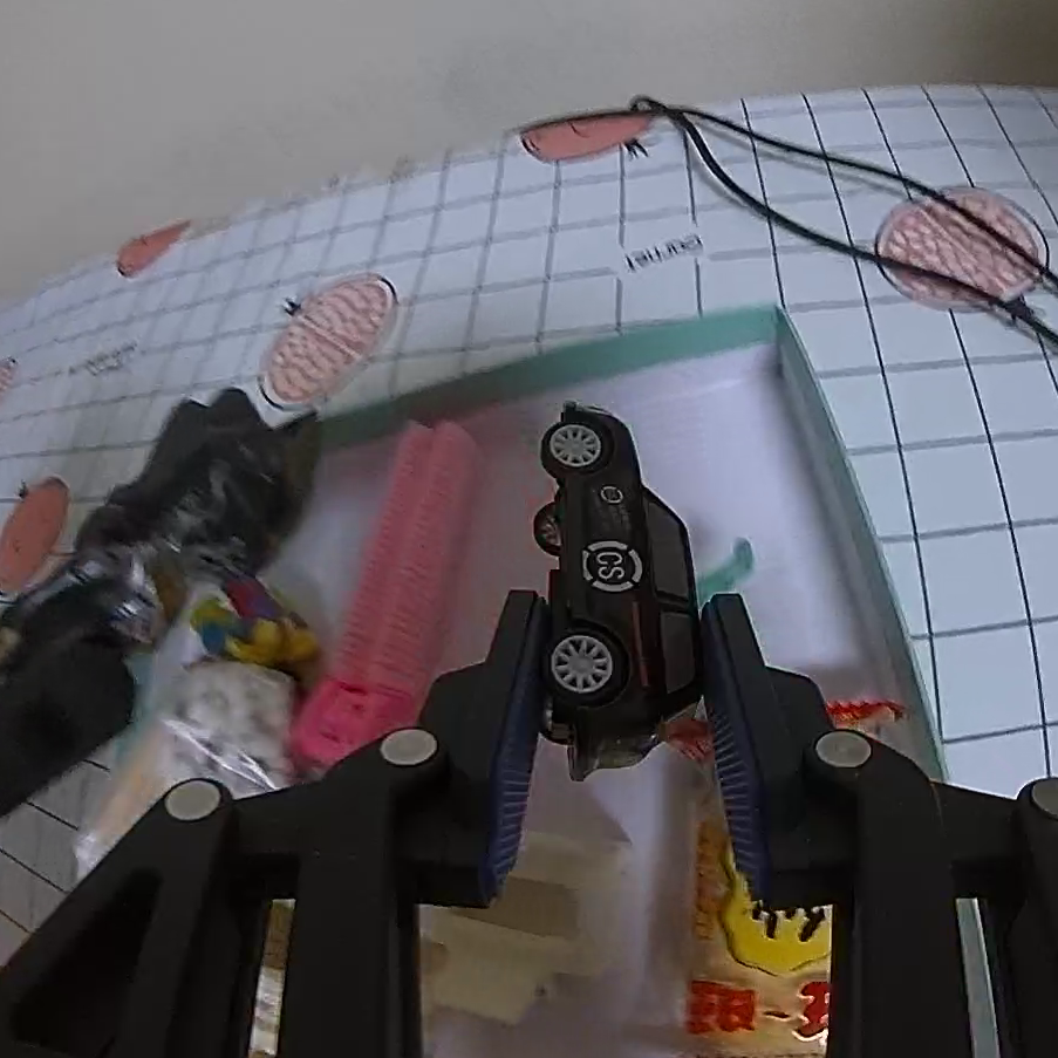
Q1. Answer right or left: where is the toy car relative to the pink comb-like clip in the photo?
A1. Right

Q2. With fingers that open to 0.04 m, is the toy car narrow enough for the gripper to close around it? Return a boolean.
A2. True

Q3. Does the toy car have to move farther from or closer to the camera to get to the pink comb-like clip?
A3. Farther

